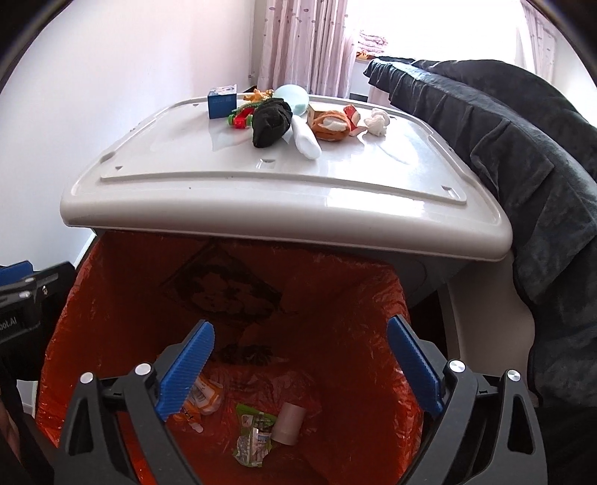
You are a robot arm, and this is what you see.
closest to lens, the spot at pixel (131, 136) or the spot at pixel (155, 190) ... the spot at pixel (155, 190)
farther from lens, the spot at pixel (135, 167) or the spot at pixel (155, 100) ... the spot at pixel (155, 100)
distance from camera to the spot at pixel (309, 171) ... 22.8 cm
